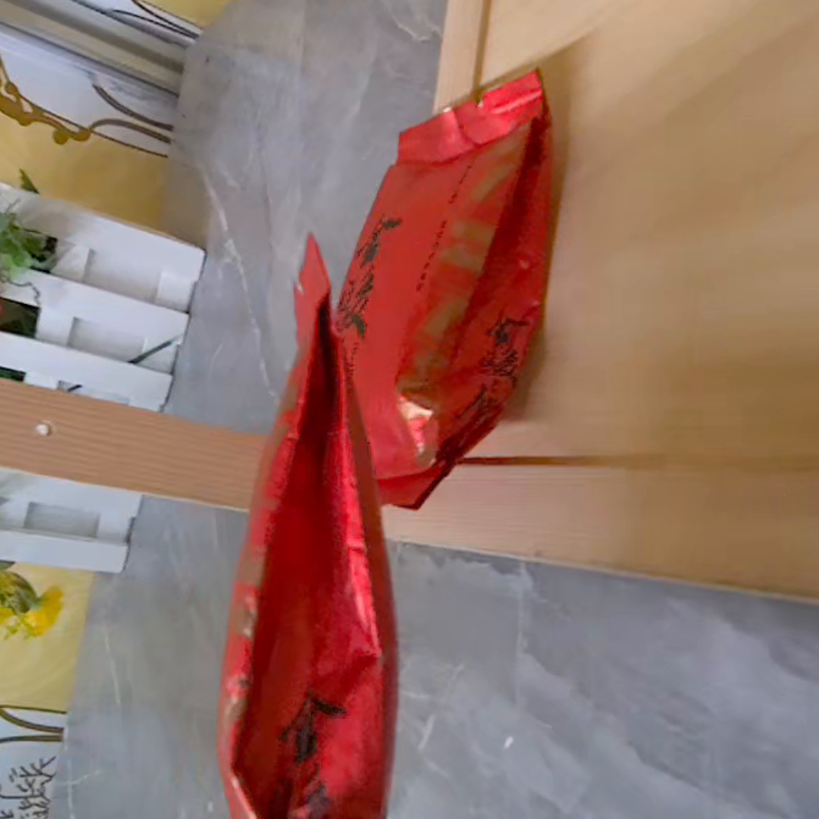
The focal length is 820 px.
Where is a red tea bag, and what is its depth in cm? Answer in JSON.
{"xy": [448, 275], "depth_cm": 18.8}
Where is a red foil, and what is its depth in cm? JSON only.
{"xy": [310, 641], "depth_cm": 9.9}
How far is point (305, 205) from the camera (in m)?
0.375
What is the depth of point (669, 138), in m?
0.170
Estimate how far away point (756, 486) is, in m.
0.136
